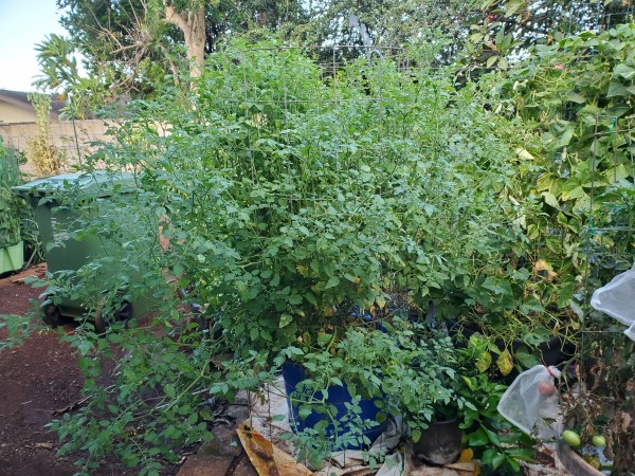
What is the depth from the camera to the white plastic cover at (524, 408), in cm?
195.2
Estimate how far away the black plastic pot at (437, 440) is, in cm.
233.0
